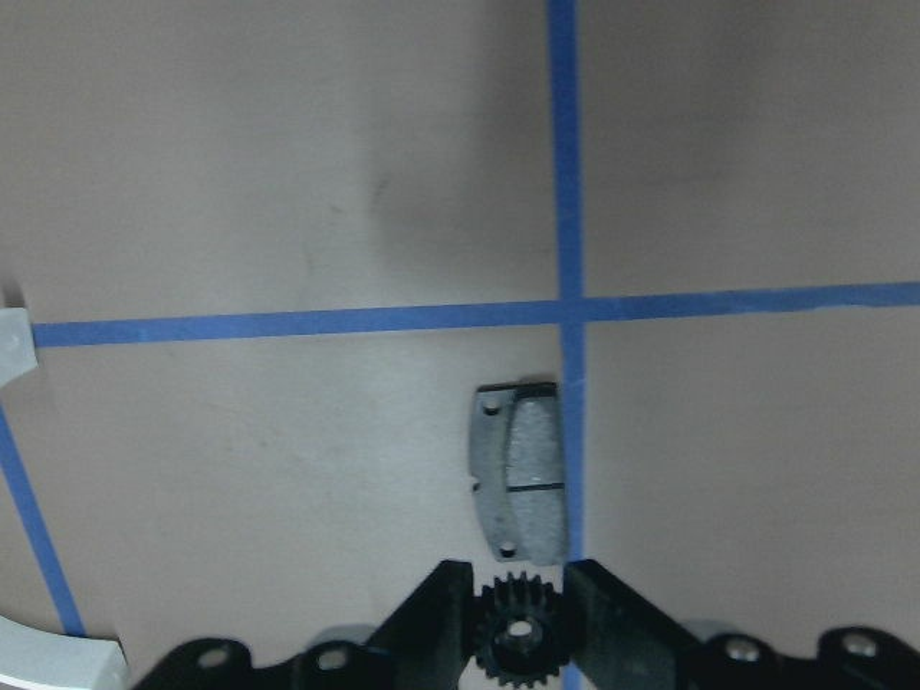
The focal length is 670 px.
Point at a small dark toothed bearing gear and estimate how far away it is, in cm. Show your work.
Pixel: (503, 654)
Edges: (476, 630), (561, 630)
Apparent size = 561 - 476 = 85 px
Physical size ≈ 1.5 cm
Distance = focal length · physical size / apparent size = 670 · 1.5 / 85 = 11.8 cm
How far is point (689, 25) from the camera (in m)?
0.227
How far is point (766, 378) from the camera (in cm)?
27.9
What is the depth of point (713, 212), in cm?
25.2
